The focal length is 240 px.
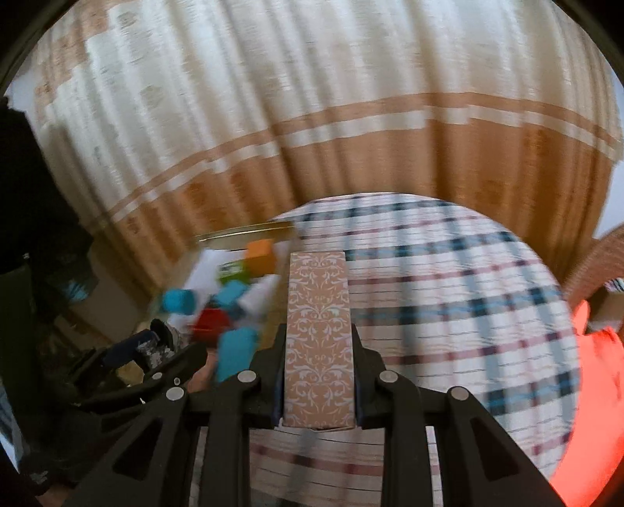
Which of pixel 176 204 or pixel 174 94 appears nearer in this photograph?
pixel 174 94

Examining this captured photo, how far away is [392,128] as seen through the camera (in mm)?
377

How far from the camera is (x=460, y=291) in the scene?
0.239 meters

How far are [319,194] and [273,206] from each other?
0.568ft

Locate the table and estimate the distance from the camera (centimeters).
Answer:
[449,312], 22.7 centimeters

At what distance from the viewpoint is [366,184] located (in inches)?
18.59

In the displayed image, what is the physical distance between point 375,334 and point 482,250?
188mm

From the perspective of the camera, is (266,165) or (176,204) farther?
(176,204)

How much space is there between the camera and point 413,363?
20.2 centimetres

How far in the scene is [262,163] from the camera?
506mm

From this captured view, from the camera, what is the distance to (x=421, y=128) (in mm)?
343

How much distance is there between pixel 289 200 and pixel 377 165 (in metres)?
0.223

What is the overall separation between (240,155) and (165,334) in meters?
0.535

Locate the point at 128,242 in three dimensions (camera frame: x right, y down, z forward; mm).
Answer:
(-800, -112, 796)

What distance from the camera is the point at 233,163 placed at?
52.8 centimetres

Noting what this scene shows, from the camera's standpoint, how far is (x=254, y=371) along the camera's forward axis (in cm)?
7.9

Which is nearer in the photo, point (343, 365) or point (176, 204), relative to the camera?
point (343, 365)

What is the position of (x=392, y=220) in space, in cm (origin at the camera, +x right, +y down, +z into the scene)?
(12.6, -7.7, 36.9)
